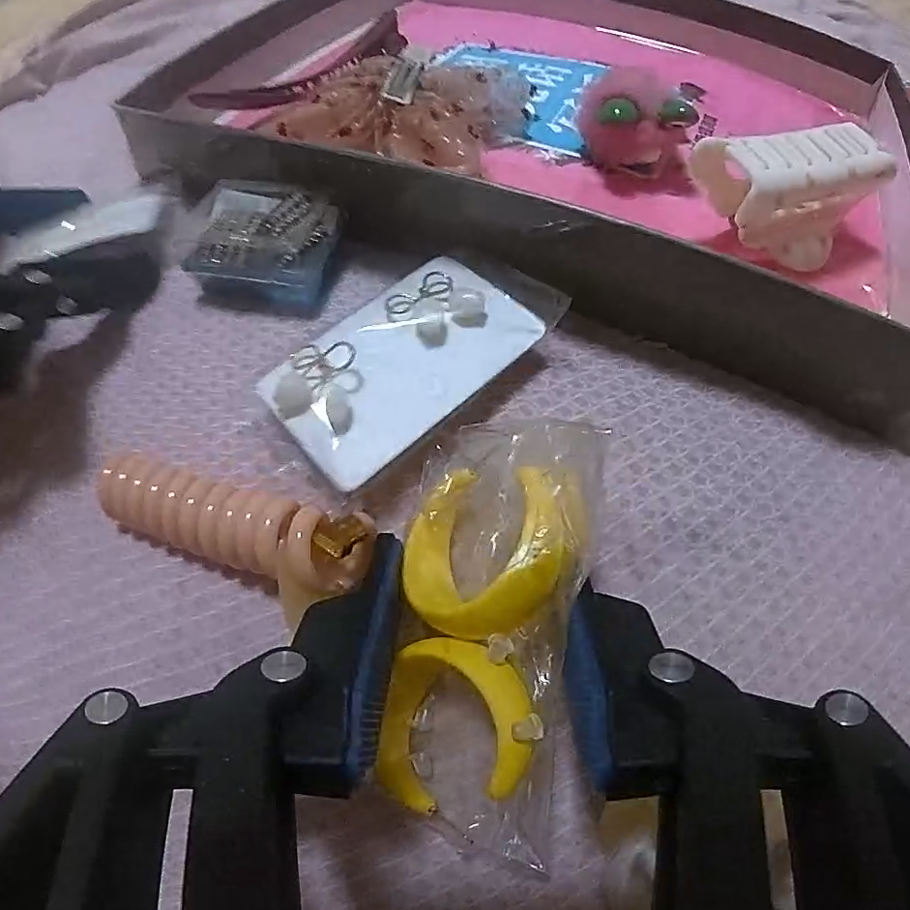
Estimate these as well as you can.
For a grab at the centre of this view, which way would the grab be too far relative to the white clip, right or left? left
If the image were rotated 180 degrees, which side of the white clip would the earring card at [404, 372] be on, right or left? right
Putting the earring card at [404, 372] into the spot the pink pompom currently occupies means moving it which way in the image, right or left? right
If you swept your gaze across the photo from one side edge to the other, which edge, right or left, should you start from to reach the pink pompom as early as possible? right
Which side of centre, right or left, is the only one the blue pin box at [263, 247] is present in? left
